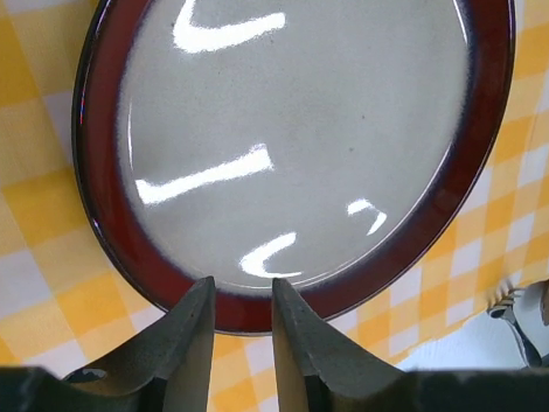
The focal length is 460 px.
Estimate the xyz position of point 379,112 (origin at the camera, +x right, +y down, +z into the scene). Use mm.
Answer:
(48, -42, 216)

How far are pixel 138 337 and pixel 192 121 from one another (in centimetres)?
10.3

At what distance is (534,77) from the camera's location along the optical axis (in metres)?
0.264

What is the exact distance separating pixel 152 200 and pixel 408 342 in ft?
0.732

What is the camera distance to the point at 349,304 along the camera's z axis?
0.808ft

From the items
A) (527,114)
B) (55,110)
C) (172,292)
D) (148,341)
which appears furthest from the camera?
(527,114)

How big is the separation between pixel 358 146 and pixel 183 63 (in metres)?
0.092

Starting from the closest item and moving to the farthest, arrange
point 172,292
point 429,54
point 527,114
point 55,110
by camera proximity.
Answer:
point 55,110 < point 172,292 < point 429,54 < point 527,114

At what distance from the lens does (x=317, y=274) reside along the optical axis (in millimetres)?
243

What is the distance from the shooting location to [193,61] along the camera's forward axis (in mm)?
167

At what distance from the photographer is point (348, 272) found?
24.9 cm

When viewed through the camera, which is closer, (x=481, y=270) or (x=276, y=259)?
(x=276, y=259)

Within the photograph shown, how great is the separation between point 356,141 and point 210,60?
0.081 metres

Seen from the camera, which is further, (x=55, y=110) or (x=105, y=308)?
(x=105, y=308)

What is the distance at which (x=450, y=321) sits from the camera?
33.5 cm

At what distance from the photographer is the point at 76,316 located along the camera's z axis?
0.193 meters

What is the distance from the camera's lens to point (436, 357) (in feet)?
1.174

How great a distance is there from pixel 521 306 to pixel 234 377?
0.850ft

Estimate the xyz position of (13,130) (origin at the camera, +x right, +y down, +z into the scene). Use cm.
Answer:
(-9.0, -2.6, 15.3)

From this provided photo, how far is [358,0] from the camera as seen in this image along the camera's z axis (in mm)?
188

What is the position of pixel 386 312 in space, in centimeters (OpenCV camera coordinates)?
(7.1, 6.9, 29.6)

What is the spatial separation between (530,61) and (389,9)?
0.108 m

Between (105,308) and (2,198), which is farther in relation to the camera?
(105,308)
